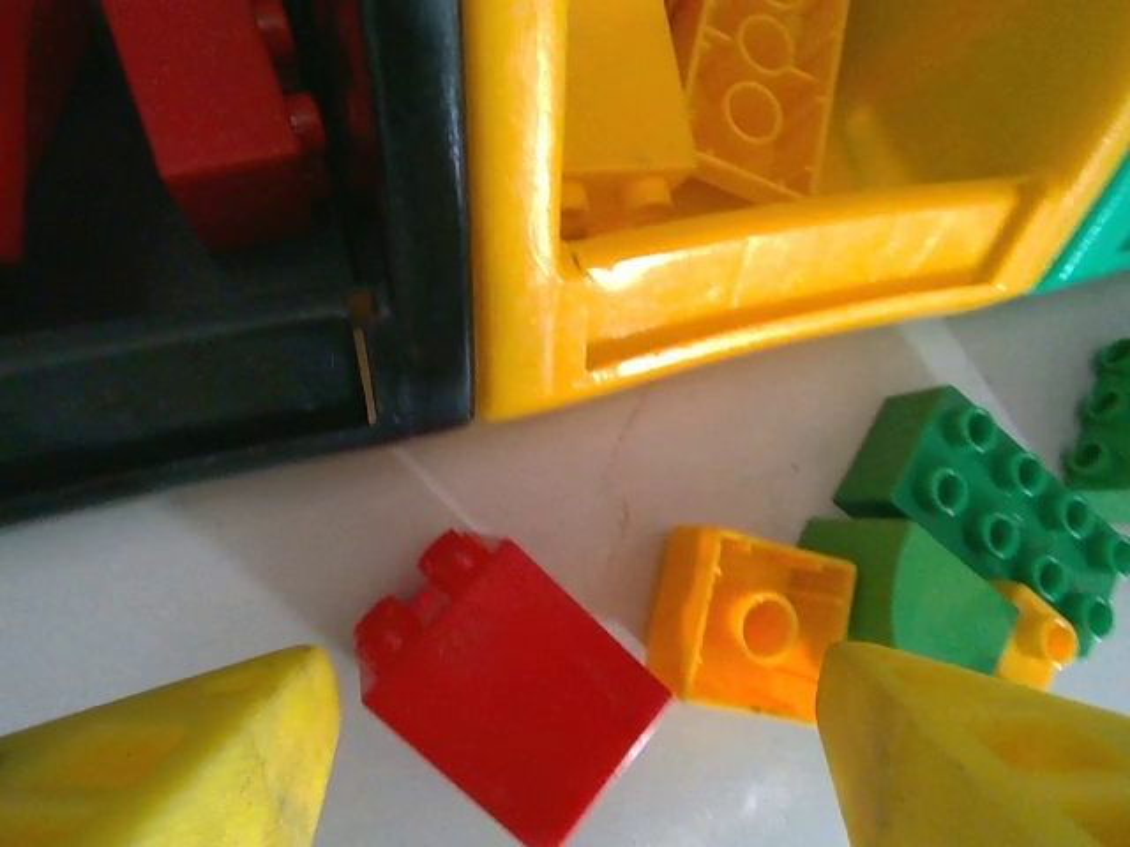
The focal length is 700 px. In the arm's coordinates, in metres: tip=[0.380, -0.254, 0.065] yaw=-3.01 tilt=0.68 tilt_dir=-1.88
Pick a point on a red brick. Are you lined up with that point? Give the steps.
Red brick: pixel (512, 680)
Spot straight below the gripper: (548, 663)
Offset right in the picture ≈ -0.005 m
Offset up in the picture ≈ -0.002 m
Picture right, in the arm's axes = (cos(yaw), sin(yaw)) = (cos(-3.01), sin(-3.01)) = (-0.991, -0.131)
Picture up, in the arm's axes = (-sin(yaw), cos(yaw)) = (0.131, -0.991)
Move = offset right * picture right + offset up * picture up = -0.005 * (-0.991, -0.131) + (-0.002) * (0.131, -0.991) = (0.005, 0.003) m
New position = tip + move = (0.380, -0.254) + (0.005, 0.003) = (0.385, -0.251) m
Distance to move = sqrt(0.005^2 + 0.003^2) = 0.006 m
Lined up (within 0.02 m)? 0.006 < 0.02, so yes
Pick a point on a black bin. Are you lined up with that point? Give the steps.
Black bin: pixel (415, 230)
Spot straight below the gripper: (548, 663)
Offset right in the picture ≈ -0.024 m
Offset up in the picture ≈ 0.055 m
Picture right, in the arm's axes = (cos(yaw), sin(yaw)) = (cos(-3.01), sin(-3.01)) = (-0.991, -0.131)
Picture up, in the arm's axes = (-sin(yaw), cos(yaw)) = (0.131, -0.991)
Move = offset right * picture right + offset up * picture up = -0.024 * (-0.991, -0.131) + 0.055 * (0.131, -0.991) = (0.031, -0.051) m
New position = tip + move = (0.380, -0.254) + (0.031, -0.051) = (0.411, -0.305) m
Distance to move = sqrt(0.031^2 + (-0.051)^2) = 0.060 m
Lined up (within 0.02 m)? 0.060 >= 0.02, so no
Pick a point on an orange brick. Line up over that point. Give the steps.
Orange brick: pixel (751, 616)
Spot straight below the gripper: (548, 663)
Offset right in the picture ≈ 0.044 m
Offset up in the picture ≈ 0.003 m
Picture right, in the arm's axes = (cos(yaw), sin(yaw)) = (cos(-3.01), sin(-3.01)) = (-0.991, -0.131)
Picture up, in the arm's axes = (-sin(yaw), cos(yaw)) = (0.131, -0.991)
Move = offset right * picture right + offset up * picture up = 0.044 * (-0.991, -0.131) + 0.003 * (0.131, -0.991) = (-0.043, -0.009) m
New position = tip + move = (0.380, -0.254) + (-0.043, -0.009) = (0.337, -0.263) m
Distance to move = sqrt((-0.043)^2 + (-0.009)^2) = 0.044 m
Lined up before moving (within 0.02 m)? 0.044 >= 0.02, so no
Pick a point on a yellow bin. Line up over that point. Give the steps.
Yellow bin: pixel (775, 265)
Spot straight below the gripper: (548, 663)
Offset right in the picture ≈ 0.036 m
Offset up in the picture ≈ 0.063 m
Picture right, in the arm's axes = (cos(yaw), sin(yaw)) = (cos(-3.01), sin(-3.01)) = (-0.991, -0.131)
Picture up, in the arm's axes = (-sin(yaw), cos(yaw)) = (0.131, -0.991)
Move = offset right * picture right + offset up * picture up = 0.036 * (-0.991, -0.131) + 0.063 * (0.131, -0.991) = (-0.027, -0.067) m
New position = tip + move = (0.380, -0.254) + (-0.027, -0.067) = (0.353, -0.321) m
Distance to move = sqrt((-0.027)^2 + (-0.067)^2) = 0.072 m
Lined up before moving (within 0.02 m)? 0.072 >= 0.02, so no
